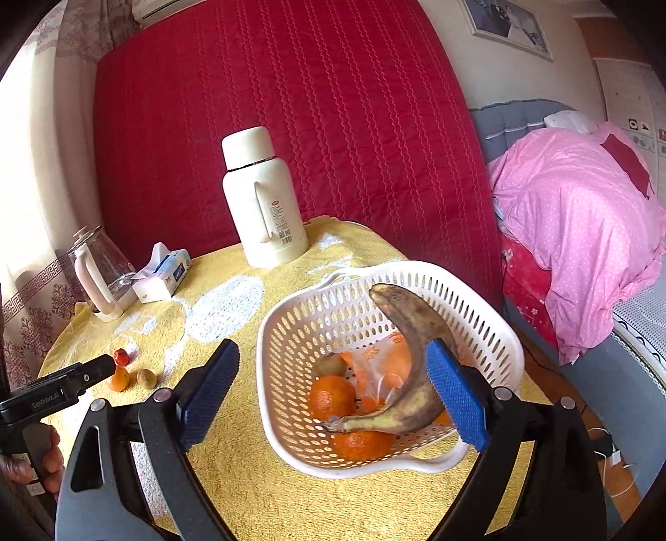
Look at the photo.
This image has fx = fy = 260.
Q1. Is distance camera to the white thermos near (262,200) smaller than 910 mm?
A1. Yes

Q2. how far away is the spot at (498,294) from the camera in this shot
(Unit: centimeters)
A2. Around 104.7 cm

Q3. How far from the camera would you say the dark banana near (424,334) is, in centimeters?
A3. Around 15.4 cm

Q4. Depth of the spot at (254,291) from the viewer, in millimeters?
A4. Around 380 mm

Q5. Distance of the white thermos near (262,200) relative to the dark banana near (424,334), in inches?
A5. Around 13.1 in

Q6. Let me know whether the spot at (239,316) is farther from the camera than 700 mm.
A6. No

